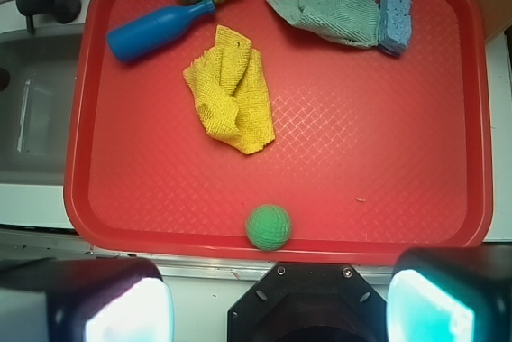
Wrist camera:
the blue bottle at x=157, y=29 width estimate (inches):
1.4
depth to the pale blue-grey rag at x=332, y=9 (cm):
28.3
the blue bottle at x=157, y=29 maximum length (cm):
11.3
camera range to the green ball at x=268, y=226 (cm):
25.7
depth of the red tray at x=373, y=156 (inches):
11.4
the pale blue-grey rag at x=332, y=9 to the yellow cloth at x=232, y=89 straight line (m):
0.126
